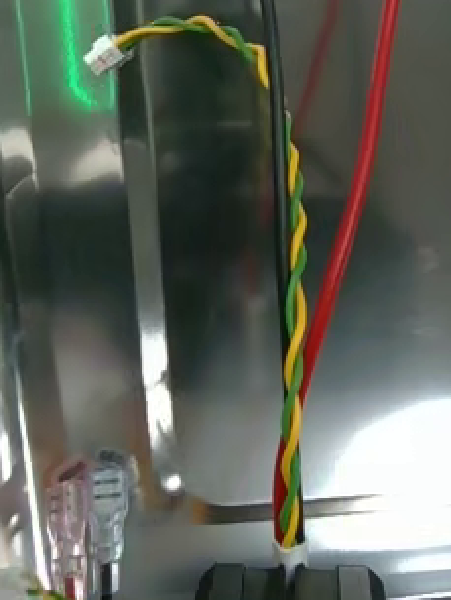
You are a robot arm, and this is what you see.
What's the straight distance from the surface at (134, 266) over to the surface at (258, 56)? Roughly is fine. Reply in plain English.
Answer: It comes to 44 mm.
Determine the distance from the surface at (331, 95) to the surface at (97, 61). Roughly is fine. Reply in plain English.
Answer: ~41 mm
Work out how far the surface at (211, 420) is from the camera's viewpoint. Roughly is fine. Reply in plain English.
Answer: Maybe 155 mm.
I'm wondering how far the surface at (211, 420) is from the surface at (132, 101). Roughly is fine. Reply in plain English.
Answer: 63 mm
